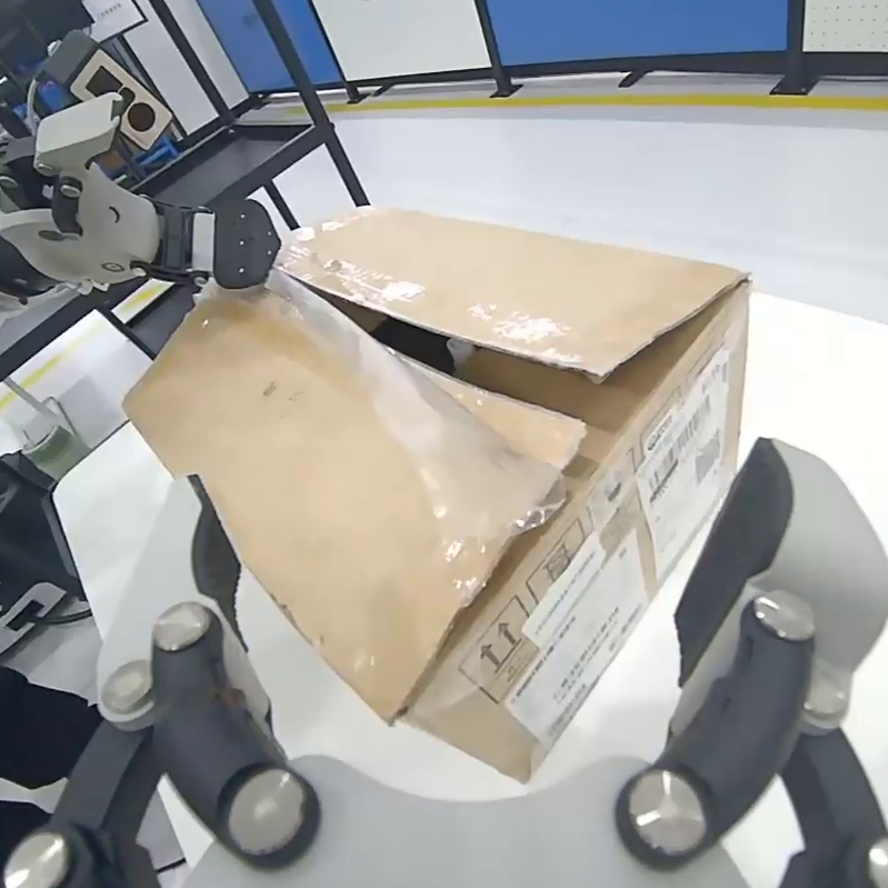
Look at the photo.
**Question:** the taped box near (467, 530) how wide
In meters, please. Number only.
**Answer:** 0.297

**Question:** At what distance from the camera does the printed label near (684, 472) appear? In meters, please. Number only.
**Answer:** 0.278

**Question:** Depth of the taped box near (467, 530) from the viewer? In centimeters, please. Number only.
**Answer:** 18.7

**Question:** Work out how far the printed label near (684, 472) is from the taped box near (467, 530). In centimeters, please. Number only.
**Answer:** 14.2

